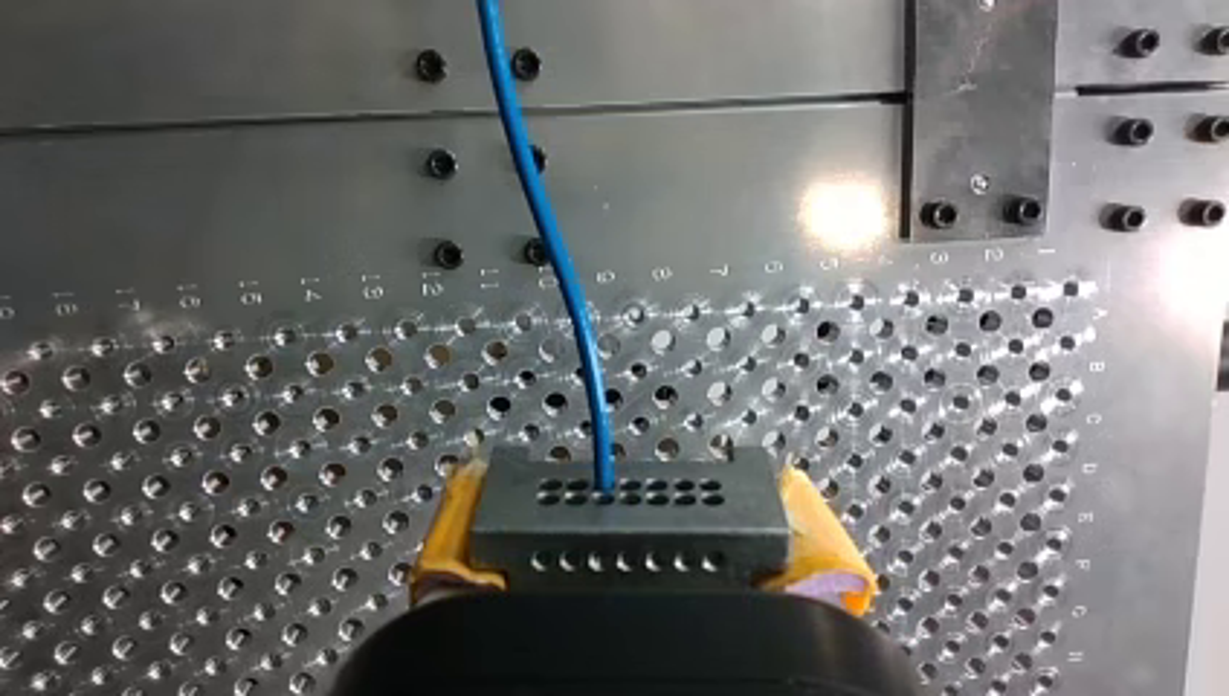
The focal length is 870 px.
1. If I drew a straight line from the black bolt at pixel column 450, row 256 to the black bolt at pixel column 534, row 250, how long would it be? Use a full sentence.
Taking depth into account, the black bolt at pixel column 450, row 256 and the black bolt at pixel column 534, row 250 are 29 millimetres apart.
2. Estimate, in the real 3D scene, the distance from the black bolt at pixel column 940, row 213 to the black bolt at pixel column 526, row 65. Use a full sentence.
The distance from the black bolt at pixel column 940, row 213 to the black bolt at pixel column 526, row 65 is 151 millimetres.
